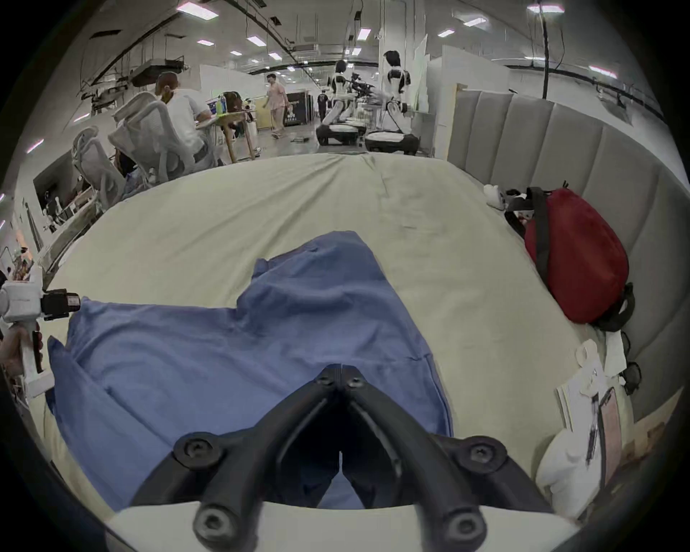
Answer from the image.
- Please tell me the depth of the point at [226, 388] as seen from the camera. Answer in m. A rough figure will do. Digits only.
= 0.14
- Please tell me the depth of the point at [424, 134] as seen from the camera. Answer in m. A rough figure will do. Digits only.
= 2.49
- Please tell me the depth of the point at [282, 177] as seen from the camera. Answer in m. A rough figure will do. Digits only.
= 0.52
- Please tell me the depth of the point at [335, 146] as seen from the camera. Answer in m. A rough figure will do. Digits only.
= 2.94
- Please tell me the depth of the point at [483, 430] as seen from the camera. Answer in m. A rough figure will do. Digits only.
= 0.12
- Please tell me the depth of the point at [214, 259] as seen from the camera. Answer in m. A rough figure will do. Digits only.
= 0.28
